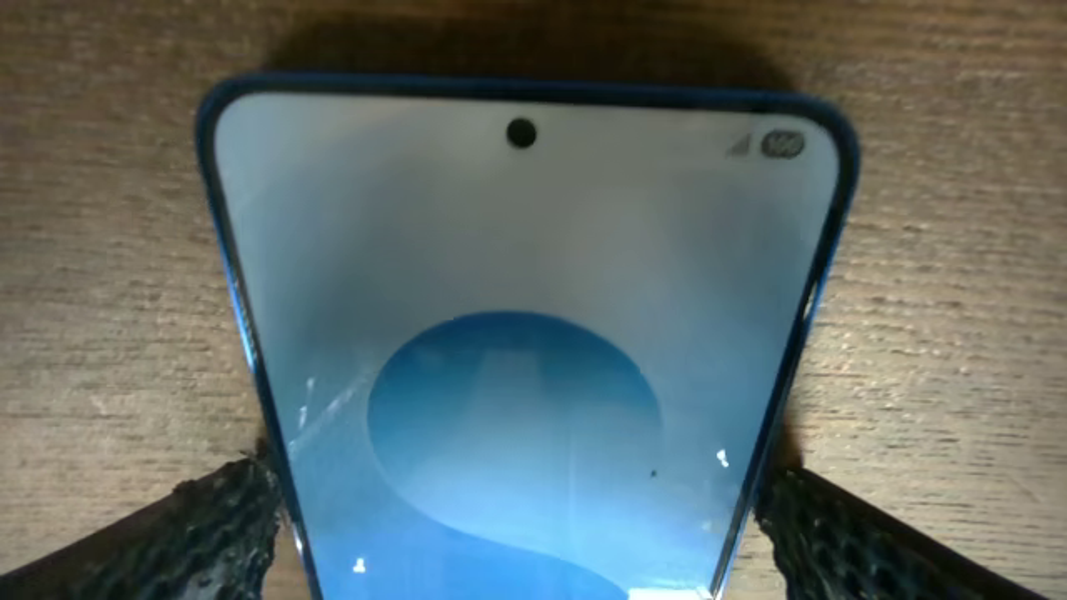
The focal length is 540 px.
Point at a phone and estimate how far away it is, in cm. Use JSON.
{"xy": [527, 252], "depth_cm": 6.8}
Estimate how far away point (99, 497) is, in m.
0.103
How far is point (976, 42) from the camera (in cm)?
6.3
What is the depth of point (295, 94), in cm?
6.1
